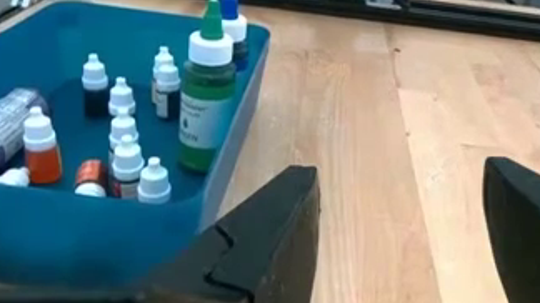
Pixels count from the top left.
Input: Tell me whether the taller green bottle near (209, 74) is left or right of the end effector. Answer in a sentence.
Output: With the gripper as reference, the taller green bottle near (209, 74) sits to the left.
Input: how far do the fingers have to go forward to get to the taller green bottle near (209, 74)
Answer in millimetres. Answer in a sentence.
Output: In the gripper's forward direction, the gap from the tips to the taller green bottle near (209, 74) measures 229 mm.
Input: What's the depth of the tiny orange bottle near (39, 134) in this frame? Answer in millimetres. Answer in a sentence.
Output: Judging by eye, the tiny orange bottle near (39, 134) is 313 mm from the camera.
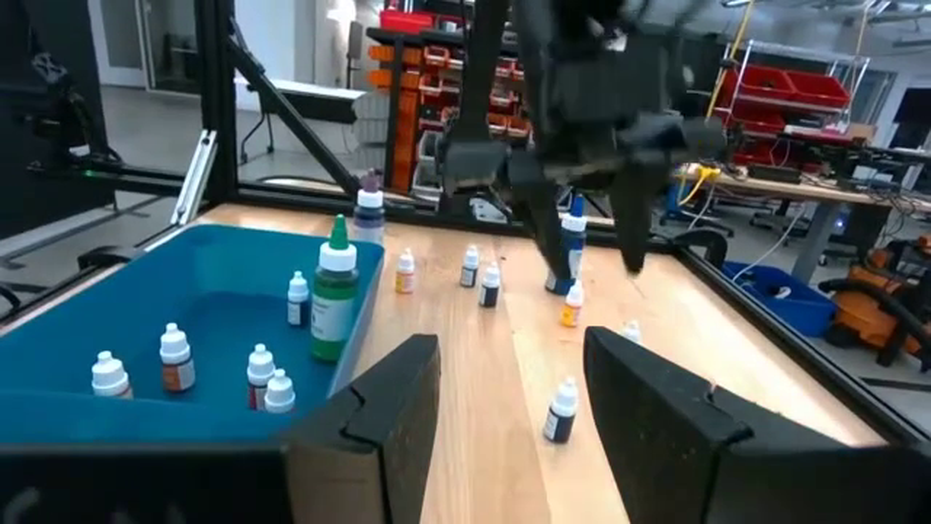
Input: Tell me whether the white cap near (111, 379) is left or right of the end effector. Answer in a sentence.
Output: With the gripper as reference, the white cap near (111, 379) sits to the left.
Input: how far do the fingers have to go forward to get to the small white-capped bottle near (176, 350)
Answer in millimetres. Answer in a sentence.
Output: In the gripper's forward direction, the gap from the tips to the small white-capped bottle near (176, 350) measures 176 mm.
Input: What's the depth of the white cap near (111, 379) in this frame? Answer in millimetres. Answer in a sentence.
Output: Judging by eye, the white cap near (111, 379) is 271 mm from the camera.
